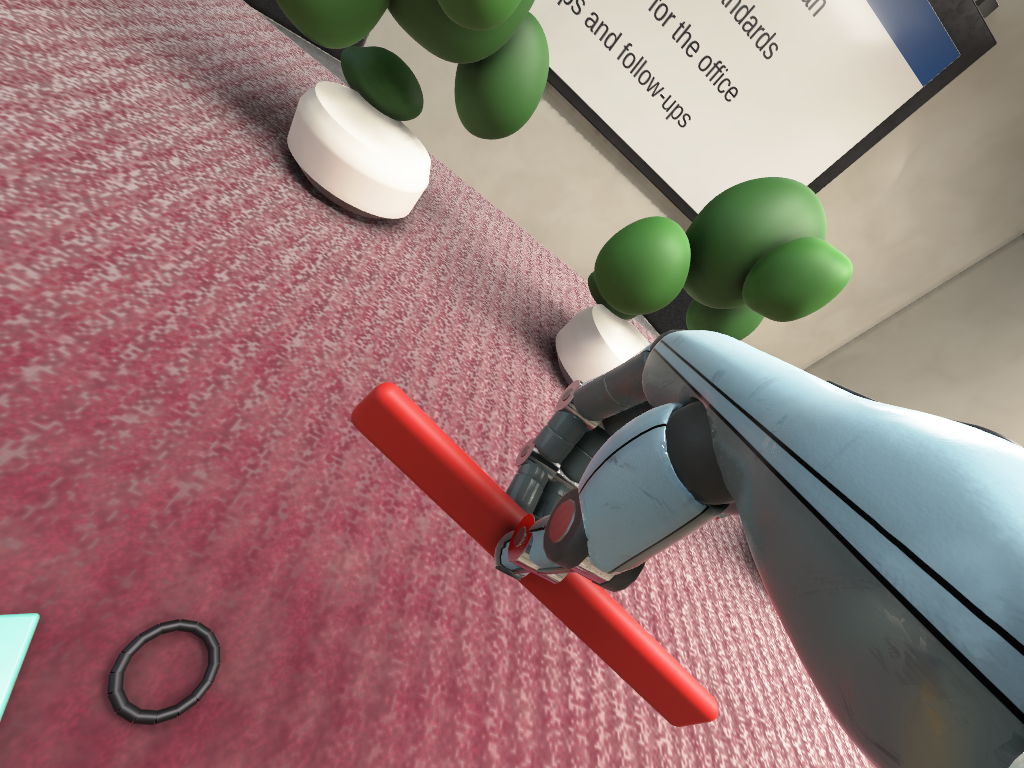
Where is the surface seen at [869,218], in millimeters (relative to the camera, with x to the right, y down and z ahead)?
(2460, -1139, 3024)

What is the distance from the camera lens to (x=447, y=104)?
2.845m

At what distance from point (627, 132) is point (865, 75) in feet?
4.201

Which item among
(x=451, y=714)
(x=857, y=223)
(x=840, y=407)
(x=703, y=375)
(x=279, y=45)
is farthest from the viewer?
(x=857, y=223)

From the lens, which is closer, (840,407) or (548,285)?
(840,407)

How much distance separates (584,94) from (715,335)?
3025 mm

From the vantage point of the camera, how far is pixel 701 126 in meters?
2.647

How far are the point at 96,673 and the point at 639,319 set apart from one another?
2.343 m

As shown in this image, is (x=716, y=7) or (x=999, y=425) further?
(x=999, y=425)

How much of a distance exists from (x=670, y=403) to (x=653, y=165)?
3152mm

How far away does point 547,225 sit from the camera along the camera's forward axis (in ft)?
10.718

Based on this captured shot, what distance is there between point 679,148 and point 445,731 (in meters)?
3.133

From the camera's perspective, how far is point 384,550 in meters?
0.463

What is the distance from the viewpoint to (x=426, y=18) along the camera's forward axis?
631 millimetres

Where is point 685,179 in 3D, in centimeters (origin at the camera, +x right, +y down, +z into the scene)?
(112.0, -132.0, 283.6)

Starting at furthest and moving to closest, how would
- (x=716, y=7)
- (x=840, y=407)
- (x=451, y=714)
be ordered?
(x=716, y=7)
(x=451, y=714)
(x=840, y=407)

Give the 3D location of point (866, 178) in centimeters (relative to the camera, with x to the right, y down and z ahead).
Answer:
(232.0, -134.5, 287.6)

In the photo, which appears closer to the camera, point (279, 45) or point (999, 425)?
point (279, 45)

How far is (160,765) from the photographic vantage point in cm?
28.4

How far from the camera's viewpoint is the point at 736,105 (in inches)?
101.02

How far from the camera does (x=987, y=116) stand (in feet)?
8.575

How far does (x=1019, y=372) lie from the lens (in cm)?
260.0

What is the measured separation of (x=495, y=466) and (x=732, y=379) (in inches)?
22.25
